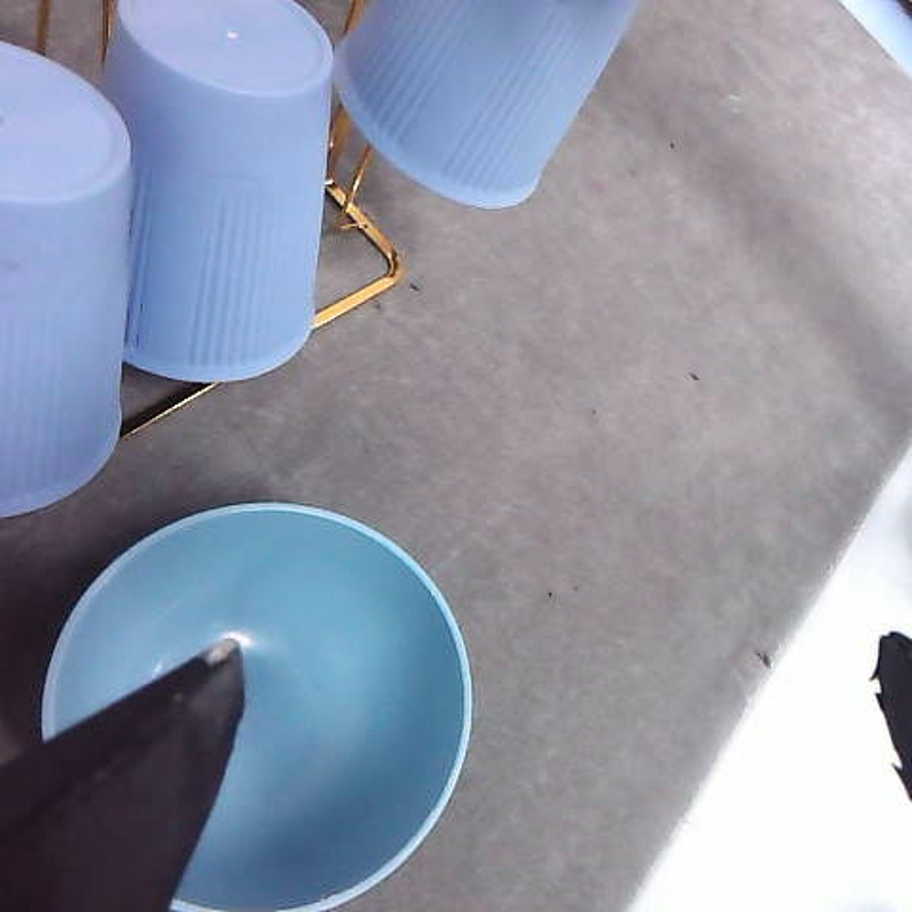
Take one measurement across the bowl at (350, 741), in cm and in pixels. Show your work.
Actual span ≈ 12.1 cm
Opposite edges: (148, 537), (395, 868)
Span in the image = √((395 − 148)² + (868 − 537)²) = 413 px
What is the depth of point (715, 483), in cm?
46.2
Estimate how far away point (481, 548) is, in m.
0.38
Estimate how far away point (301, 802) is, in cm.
28.5
